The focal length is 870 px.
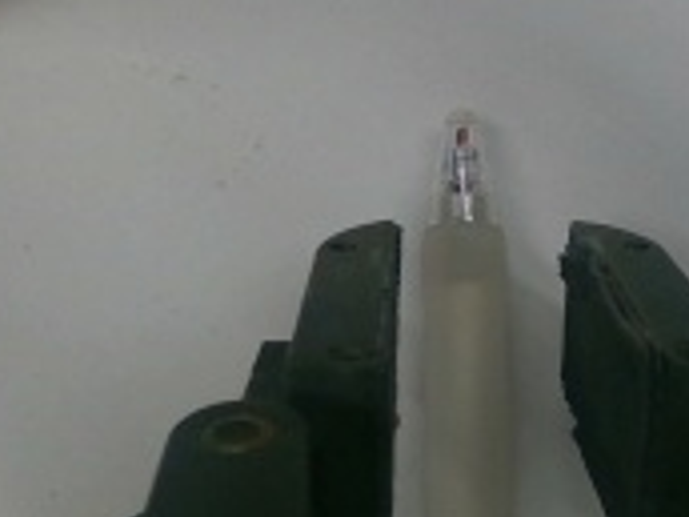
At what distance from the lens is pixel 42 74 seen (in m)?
0.133

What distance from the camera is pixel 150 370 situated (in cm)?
12.6

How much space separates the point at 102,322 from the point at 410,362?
0.161ft

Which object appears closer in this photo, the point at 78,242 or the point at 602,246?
the point at 602,246

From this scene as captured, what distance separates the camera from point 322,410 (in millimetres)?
72

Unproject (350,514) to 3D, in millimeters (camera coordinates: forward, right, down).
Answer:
(71, 1, 21)

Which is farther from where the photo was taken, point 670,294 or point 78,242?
point 78,242

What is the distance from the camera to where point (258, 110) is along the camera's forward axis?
0.420 feet

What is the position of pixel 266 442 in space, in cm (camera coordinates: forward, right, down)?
(6.7, -0.6, 1.4)

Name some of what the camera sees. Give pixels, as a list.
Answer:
- clear pen [466, 366]

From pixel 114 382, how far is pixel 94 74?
0.045 meters

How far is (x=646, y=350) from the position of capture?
71 mm

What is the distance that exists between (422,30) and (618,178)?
36 millimetres

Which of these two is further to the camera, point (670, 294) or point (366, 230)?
point (366, 230)

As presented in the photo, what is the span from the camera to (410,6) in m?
0.127

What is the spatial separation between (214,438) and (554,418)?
52 millimetres

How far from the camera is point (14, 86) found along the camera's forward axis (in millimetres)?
133

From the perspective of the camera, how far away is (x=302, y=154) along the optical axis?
0.127 metres
